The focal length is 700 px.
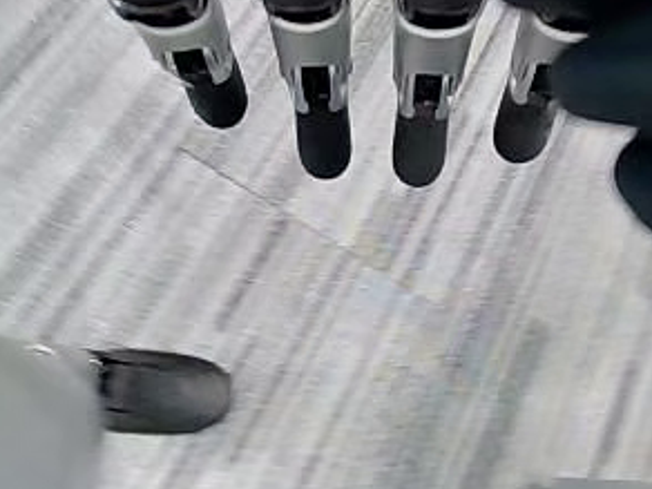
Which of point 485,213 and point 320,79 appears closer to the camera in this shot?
point 320,79

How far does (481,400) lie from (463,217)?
174 mm

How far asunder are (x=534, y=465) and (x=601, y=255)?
0.737ft

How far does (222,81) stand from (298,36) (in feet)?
0.08

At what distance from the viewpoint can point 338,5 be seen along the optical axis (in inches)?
5.31

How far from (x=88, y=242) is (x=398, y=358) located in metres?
0.28

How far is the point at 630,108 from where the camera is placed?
62 mm

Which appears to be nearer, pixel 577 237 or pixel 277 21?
pixel 277 21

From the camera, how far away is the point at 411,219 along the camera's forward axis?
649mm

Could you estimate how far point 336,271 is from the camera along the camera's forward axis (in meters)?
0.62

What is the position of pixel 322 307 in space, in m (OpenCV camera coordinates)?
(-0.002, 0.055, 0.611)

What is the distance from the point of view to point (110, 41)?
2.023 ft

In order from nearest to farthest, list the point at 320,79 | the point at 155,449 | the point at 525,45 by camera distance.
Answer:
the point at 525,45 < the point at 320,79 < the point at 155,449

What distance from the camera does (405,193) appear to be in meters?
0.65

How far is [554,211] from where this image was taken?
69.1 centimetres

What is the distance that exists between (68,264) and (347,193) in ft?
0.79

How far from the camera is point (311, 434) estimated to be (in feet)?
1.92

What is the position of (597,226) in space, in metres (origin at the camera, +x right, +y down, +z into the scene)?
(0.282, -0.018, 0.701)

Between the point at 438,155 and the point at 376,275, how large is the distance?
443mm

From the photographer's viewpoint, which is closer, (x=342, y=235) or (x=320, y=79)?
(x=320, y=79)

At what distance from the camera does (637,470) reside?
2.149 feet

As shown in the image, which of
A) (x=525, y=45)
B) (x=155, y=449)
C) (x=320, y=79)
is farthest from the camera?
(x=155, y=449)

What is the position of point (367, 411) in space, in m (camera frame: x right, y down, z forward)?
(0.037, 0.146, 0.600)
